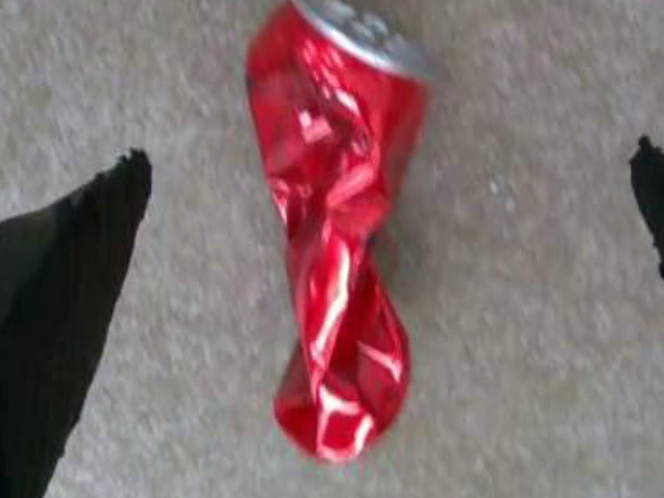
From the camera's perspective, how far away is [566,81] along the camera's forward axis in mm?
229

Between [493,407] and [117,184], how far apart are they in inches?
8.98

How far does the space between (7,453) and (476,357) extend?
0.232 metres

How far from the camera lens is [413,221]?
0.258 meters

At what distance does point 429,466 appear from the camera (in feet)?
1.032

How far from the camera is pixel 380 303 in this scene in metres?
0.239

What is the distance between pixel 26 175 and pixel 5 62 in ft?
0.125

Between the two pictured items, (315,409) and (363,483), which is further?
(363,483)

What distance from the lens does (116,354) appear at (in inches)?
11.60

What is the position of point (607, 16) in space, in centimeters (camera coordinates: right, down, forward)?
(10.5, -6.6, 21.8)

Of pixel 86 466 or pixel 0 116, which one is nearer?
pixel 0 116

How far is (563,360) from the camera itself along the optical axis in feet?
0.927

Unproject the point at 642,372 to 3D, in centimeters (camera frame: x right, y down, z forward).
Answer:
(14.7, 4.4, 28.3)

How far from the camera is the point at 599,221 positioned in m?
0.253

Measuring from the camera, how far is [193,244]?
0.270 metres

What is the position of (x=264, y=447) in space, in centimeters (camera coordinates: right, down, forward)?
(-3.5, 7.6, 31.4)

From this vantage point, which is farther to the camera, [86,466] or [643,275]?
[86,466]

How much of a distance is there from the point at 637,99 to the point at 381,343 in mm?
125

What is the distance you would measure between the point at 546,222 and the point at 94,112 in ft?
0.638

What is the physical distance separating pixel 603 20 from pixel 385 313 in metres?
0.119

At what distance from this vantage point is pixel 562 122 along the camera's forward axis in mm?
236
